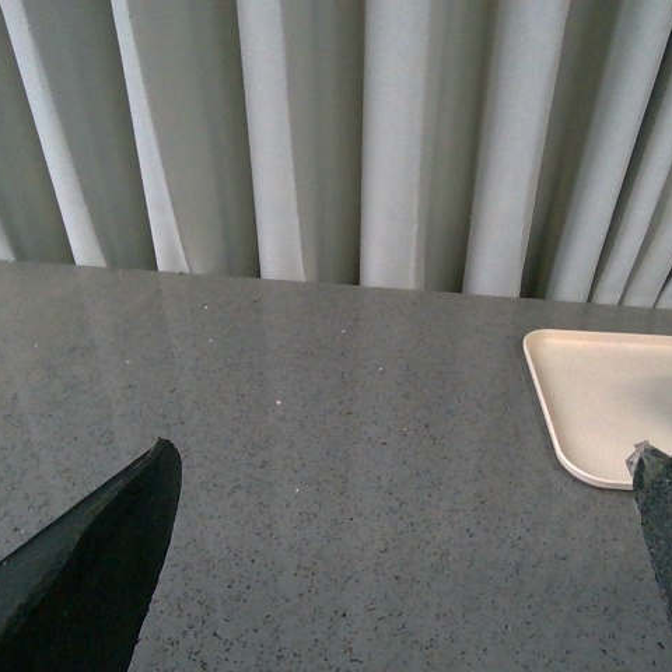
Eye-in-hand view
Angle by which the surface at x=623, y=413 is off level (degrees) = 1
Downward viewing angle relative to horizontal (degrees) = 31
